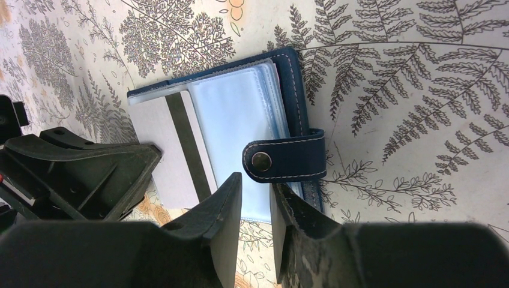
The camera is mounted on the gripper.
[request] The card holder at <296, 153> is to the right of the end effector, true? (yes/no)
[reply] yes
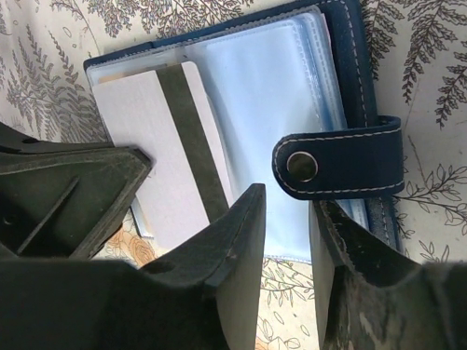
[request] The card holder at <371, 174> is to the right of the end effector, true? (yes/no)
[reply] yes
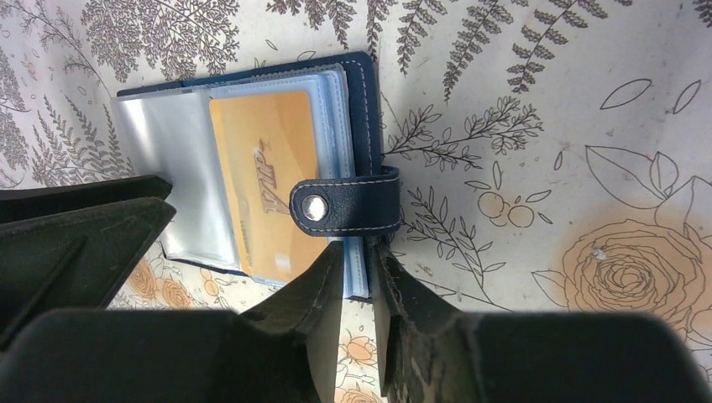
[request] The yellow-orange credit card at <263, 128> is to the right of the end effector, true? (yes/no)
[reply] no
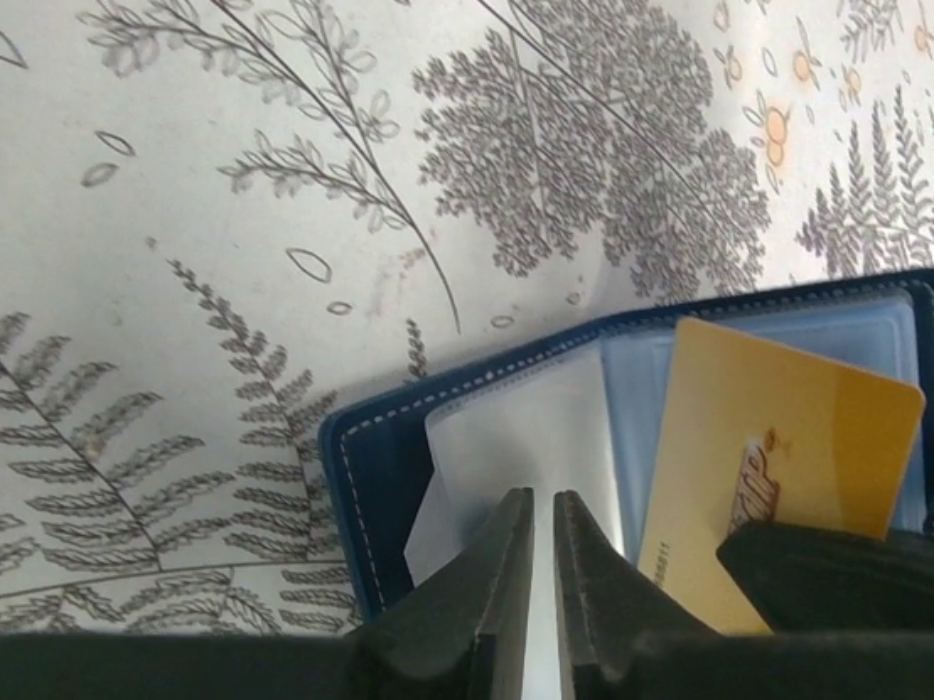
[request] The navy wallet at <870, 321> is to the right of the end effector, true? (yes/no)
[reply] yes
